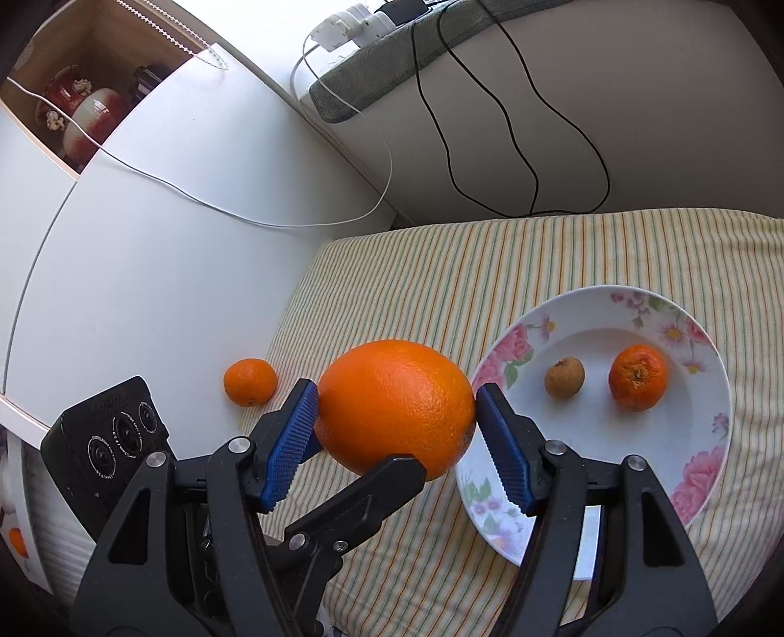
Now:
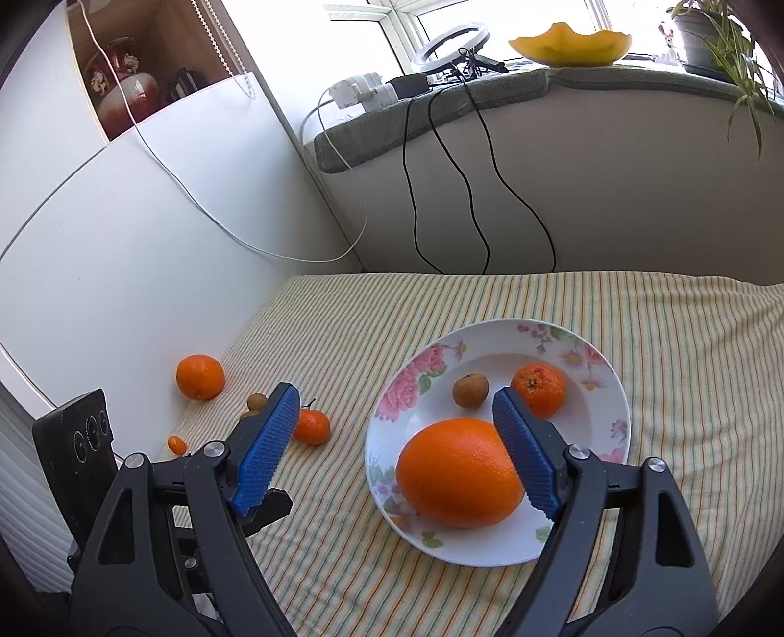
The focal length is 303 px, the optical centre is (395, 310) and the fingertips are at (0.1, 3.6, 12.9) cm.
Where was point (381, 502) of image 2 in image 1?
[480, 523]
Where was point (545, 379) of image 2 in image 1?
[651, 370]
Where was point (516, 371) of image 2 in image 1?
[616, 356]
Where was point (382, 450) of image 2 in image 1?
[473, 464]
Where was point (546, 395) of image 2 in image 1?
[652, 388]
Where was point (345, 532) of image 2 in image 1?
[440, 544]
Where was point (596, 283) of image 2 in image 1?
[677, 224]
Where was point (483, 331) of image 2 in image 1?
[571, 303]
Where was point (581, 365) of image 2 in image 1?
[683, 343]
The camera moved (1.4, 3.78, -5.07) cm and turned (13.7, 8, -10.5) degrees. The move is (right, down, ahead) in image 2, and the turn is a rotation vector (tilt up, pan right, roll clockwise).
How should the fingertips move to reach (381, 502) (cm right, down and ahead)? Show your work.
Match in image 1: (480, 523)
Lens distortion: too large to triangulate
Depth: about 15.5 cm
Right of the camera: about -0.8 cm
Down from the camera: about 11.6 cm
Offset = (right, down, depth) - fingertips = (-0.8, 11.6, 15.5) - (0.1, 3.6, 12.9) = (-0.9, 8.0, 2.6) cm
Between the fingers? no
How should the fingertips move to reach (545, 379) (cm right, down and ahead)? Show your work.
Match in image 1: (651, 370)
Lens distortion: too large to triangulate
Depth: about 16.5 cm
Right of the camera: about 9.2 cm
Down from the camera: about 4.2 cm
Offset = (right, down, depth) - fingertips = (9.2, 4.2, 16.5) - (0.1, 3.6, 12.9) = (9.1, 0.6, 3.6) cm
Between the fingers? no
